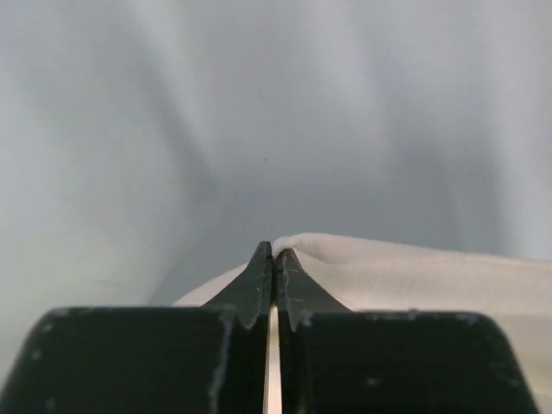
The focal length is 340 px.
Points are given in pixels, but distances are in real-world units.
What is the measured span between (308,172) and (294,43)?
7.4 cm

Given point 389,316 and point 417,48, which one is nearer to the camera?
point 389,316

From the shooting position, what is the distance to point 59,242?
0.206m

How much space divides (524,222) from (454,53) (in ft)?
0.402

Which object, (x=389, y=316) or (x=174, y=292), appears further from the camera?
(x=174, y=292)

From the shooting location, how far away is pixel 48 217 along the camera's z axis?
202mm

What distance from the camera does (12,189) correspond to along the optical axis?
0.644ft

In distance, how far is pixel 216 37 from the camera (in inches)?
7.29

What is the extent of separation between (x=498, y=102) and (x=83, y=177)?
0.837ft

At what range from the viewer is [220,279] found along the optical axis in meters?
0.218

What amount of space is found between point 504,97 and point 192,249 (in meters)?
0.215

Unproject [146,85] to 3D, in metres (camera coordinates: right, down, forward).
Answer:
(-0.075, -0.070, 0.188)

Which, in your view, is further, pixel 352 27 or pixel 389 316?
pixel 352 27

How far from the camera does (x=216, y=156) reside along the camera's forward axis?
7.89 inches

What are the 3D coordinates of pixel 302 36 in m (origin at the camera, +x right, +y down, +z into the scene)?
(0.013, -0.097, 0.188)

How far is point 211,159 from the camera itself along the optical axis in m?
0.200

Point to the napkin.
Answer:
[405,272]

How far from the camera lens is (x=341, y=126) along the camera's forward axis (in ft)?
0.660
